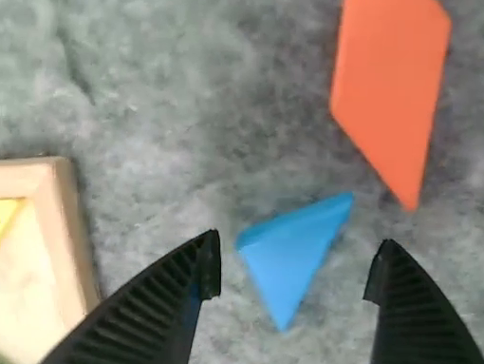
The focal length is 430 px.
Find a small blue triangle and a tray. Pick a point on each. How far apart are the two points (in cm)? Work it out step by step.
Small blue triangle: pixel (294, 257), depth: about 12.4 cm
Tray: pixel (68, 221), depth: about 13.2 cm
Gap across the image: about 7.0 cm
Depth gap = 13.2 - 12.4 = 0.8 cm
Straight-line distance = sqrt(gap across the image^2 + depth gap^2) = sqrt(7.0^2 + 0.8^2) = 7.0 cm
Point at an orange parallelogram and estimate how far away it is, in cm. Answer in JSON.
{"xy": [387, 69], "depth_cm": 10.6}
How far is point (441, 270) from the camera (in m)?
0.12
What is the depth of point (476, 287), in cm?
12.5
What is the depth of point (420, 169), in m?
0.11
